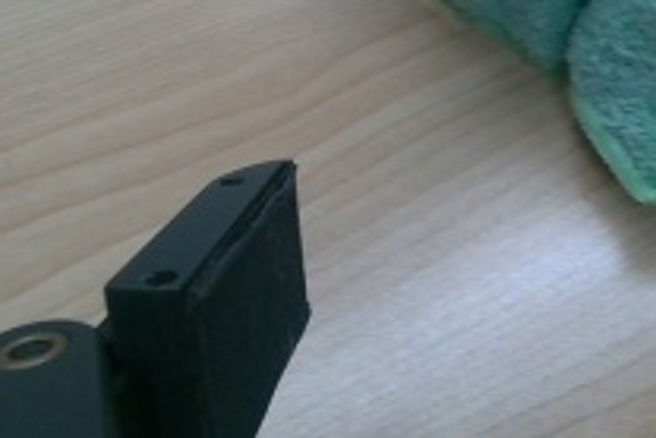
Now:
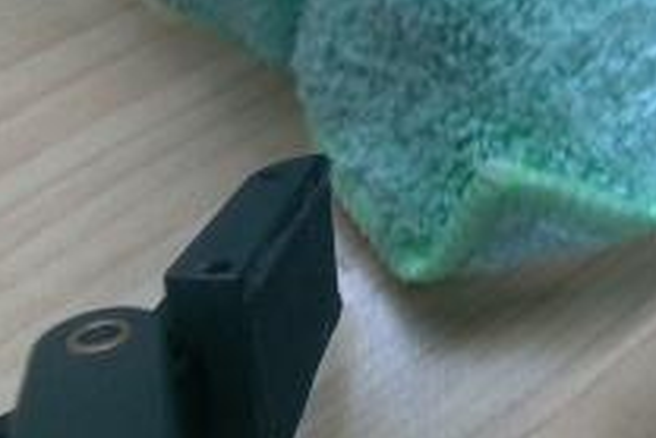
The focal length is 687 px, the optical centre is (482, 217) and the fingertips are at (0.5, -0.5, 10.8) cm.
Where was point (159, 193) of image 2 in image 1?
[462, 139]
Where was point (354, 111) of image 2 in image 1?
[617, 89]
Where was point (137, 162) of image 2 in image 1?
[447, 117]
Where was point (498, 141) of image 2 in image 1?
out of view
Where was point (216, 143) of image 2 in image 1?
[495, 111]
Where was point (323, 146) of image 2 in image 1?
[586, 113]
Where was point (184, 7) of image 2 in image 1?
[477, 18]
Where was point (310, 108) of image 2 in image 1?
[580, 87]
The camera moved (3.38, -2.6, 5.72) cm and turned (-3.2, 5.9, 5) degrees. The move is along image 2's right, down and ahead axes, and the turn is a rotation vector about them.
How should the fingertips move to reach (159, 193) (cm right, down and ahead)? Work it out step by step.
Match in image 1: (462, 139)
Lens distortion: small
Without the rotation = (462, 139) rotated by (3.2, -5.9, -5) degrees = (382, 104)
Shift in x = 382 - 159 = 223 px
Pixels from centre = 382 - 482 = -100 px
Depth = (focal length * move right - pixels from centre * move ahead) / shift = (687 * 3.38 - (-100) * 5.72) / 223 = (2322.06 - (-572)) / 223 = 2894.06 / 223 = 13.0 cm
Right of the camera = (x - centre x) * depth / focal length = (159 - 482) * 13.0 / 687 = -6.1 cm
Down from the camera = (y - centre y) * depth / focal length = (193 - 217) * 13.0 / 687 = -0.5 cm
Offset = (right, down, depth) - fingertips = (-6.1, -0.5, 13.0) - (0.5, -0.5, 10.8) = (-6.6, 0.0, 2.2) cm
Between the fingers? no
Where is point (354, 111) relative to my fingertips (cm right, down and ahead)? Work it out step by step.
Match in image 1: (617, 89)
Lens distortion: small
Without the rotation = (617, 89) rotated by (3.2, -5.9, -5) degrees = (533, 43)
Shift in x = 533 - 354 = 179 px
Pixels from centre = 533 - 482 = 51 px
Depth = (focal length * move right - pixels from centre * move ahead) / shift = (687 * 3.38 - 51 * 5.72) / 179 = (2322.06 - 291.72) / 179 = 2030.34 / 179 = 11.3 cm
Right of the camera = (x - centre x) * depth / focal length = (354 - 482) * 11.3 / 687 = -2.1 cm
Down from the camera = (y - centre y) * depth / focal length = (111 - 217) * 11.3 / 687 = -1.7 cm
Offset = (right, down, depth) - fingertips = (-2.1, -1.7, 11.3) - (0.5, -0.5, 10.8) = (-2.6, -1.2, 0.5) cm
Between the fingers? maybe
